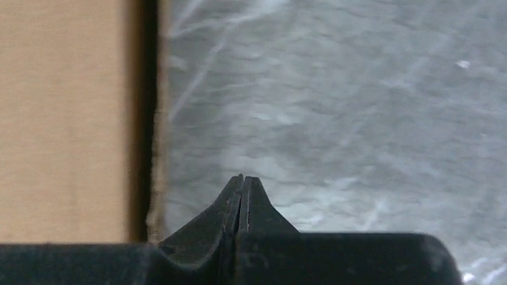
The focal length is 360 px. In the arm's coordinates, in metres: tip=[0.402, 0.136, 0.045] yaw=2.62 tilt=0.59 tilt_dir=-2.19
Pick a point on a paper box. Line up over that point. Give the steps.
Paper box: at (13, 92)
Where the gripper would land: (244, 156)
Error right in the picture ≈ -0.107 m
Error up in the picture ≈ 0.034 m
Picture right, in the arm's axes = (cos(yaw), sin(yaw)) = (cos(2.62), sin(2.62)) = (-0.867, 0.498)
Picture up, in the arm's axes = (-sin(yaw), cos(yaw)) = (-0.498, -0.867)
Move = error right × picture right + error up × picture up = -0.107 × (-0.867, 0.498) + 0.034 × (-0.498, -0.867) = (0.076, -0.083) m
Goal = tip + move = (0.402, 0.136) + (0.076, -0.083) = (0.478, 0.053) m
Length of the move = √(0.076² + (-0.083)²) = 0.113 m
Lined up before the move (within 0.02 m)? 0.113 ≥ 0.02, so no
